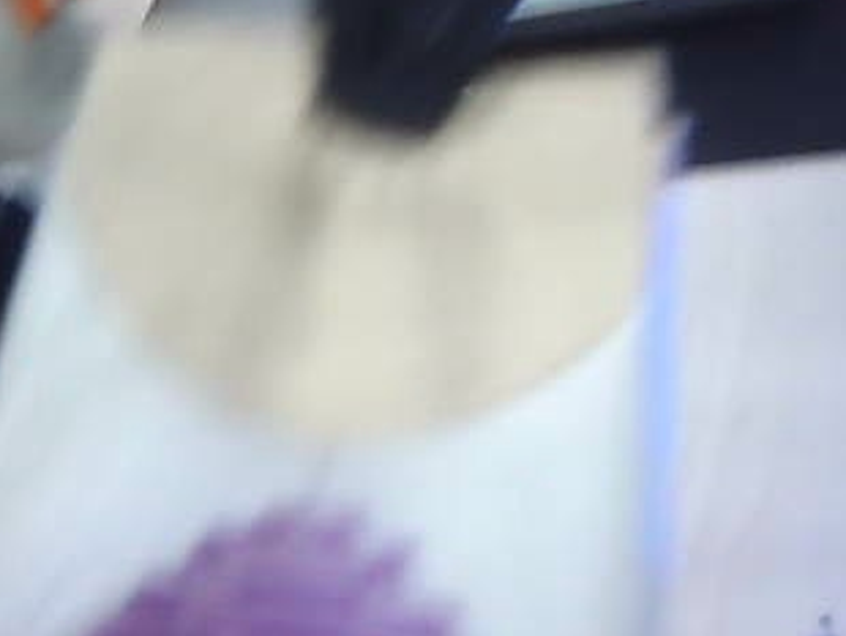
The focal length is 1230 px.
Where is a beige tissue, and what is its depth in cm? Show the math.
Location: (375, 252)
Endpoints: (61, 216), (644, 259)
Size in the image = √((644 - 61)² + (259 - 216)²) = 585 px
Physical size ≈ 4.4 cm
Depth = focal length × physical size / size in the image = 1230 × 4.4 / 585 = 9.3 cm
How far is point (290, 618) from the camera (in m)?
0.079
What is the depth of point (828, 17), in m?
0.373
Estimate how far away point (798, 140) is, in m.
0.343
